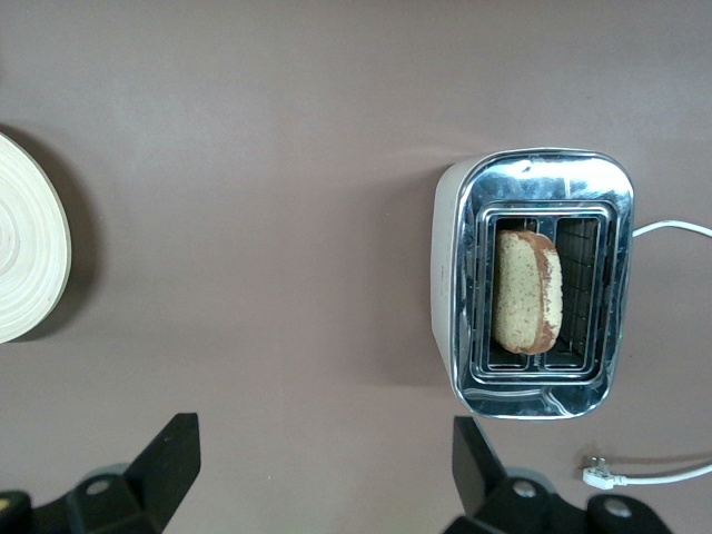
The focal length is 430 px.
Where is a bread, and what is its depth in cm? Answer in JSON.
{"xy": [527, 305], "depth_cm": 34.8}
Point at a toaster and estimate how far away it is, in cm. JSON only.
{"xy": [570, 195], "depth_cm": 35.6}
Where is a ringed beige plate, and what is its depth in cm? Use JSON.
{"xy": [36, 244], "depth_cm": 52.1}
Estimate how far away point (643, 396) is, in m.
0.579
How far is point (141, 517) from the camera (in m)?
0.089
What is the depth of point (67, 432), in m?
0.630
